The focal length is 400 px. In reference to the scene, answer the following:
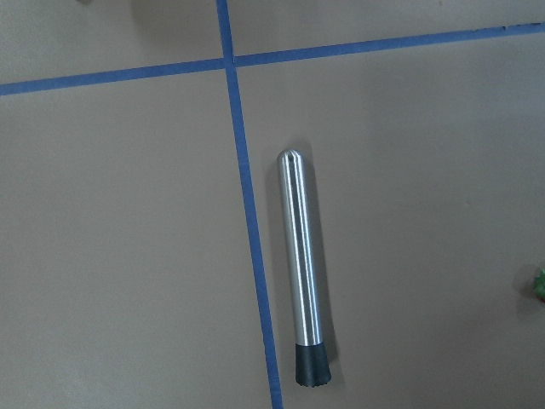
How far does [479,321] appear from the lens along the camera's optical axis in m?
0.38

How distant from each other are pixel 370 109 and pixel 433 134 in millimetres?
65

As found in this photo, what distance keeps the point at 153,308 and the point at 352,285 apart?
184 millimetres

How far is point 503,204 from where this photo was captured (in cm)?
38.0

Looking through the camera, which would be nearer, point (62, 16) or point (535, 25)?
point (62, 16)

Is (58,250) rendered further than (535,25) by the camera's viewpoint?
No

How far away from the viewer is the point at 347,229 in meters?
0.37

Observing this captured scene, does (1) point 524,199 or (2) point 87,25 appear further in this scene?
(1) point 524,199

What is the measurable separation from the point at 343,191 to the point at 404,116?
0.298ft

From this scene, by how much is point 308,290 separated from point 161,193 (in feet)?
0.52

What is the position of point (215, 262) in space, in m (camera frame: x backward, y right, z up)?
(-0.364, -0.052, -0.051)

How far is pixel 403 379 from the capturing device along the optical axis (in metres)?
0.38

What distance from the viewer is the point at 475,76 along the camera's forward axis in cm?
37.6

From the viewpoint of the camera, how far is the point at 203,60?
0.36 m

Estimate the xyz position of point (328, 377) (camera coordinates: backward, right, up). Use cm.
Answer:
(-35.4, 4.9, -15.2)

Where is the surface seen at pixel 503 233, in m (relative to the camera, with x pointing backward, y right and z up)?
(-0.380, 0.222, -0.026)

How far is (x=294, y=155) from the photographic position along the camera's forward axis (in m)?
0.35

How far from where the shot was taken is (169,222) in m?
0.36

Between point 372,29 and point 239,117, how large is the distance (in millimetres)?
149

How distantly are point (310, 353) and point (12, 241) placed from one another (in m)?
0.28

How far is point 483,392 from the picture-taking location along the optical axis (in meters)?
0.38
